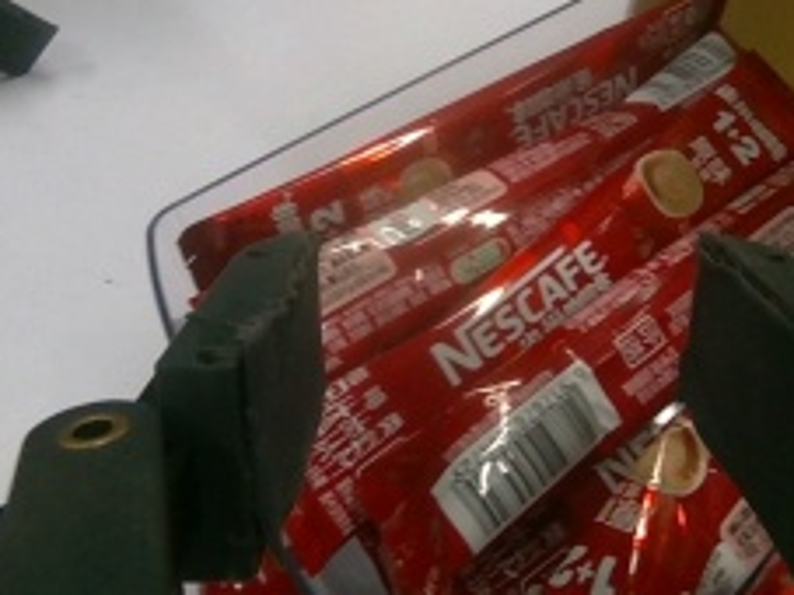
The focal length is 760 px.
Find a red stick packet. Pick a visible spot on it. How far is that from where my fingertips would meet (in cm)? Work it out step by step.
Where the fingertips would meet: at (495, 293), depth ≈ 11.2 cm
Red stick packet: at (568, 85), depth ≈ 17.5 cm
Forward = object depth - fingertip depth = 17.5 - 11.2 = 6.3 cm
Right of the fingertips ≈ 2.2 cm
Down from the fingertips ≈ -4.3 cm
Distance = sqrt(forward^2 + right^2 + down^2) = sqrt(6.3^2 + 2.2^2 + (-4.3)^2) = 7.9 cm
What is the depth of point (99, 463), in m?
0.062
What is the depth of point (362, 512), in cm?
12.1
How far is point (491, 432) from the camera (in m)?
0.118
